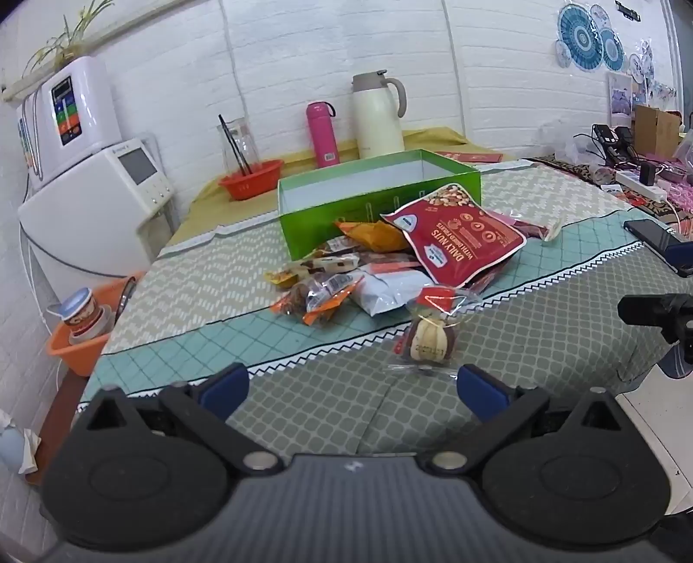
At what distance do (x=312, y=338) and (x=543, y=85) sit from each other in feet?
4.118

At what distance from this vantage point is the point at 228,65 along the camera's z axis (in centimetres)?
70.3

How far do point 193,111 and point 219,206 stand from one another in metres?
0.319

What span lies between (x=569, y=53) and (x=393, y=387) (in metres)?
1.449

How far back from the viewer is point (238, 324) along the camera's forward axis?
0.328 metres

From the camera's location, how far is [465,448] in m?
0.064

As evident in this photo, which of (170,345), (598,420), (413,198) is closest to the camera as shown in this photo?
(598,420)

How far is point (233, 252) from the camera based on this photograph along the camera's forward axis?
19.53 inches

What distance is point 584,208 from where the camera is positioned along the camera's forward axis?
1.357ft

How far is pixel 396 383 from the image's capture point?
22.7 centimetres

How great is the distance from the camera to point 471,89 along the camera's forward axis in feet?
2.870

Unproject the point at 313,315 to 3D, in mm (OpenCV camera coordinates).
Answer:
(-37, 24, 272)

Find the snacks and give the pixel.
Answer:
[368,277]

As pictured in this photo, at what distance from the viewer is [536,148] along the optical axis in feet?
3.368

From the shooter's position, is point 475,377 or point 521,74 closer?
point 475,377

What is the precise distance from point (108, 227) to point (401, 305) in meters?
0.773

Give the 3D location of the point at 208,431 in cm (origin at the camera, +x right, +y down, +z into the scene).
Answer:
(-3.6, 3.5, 6.7)
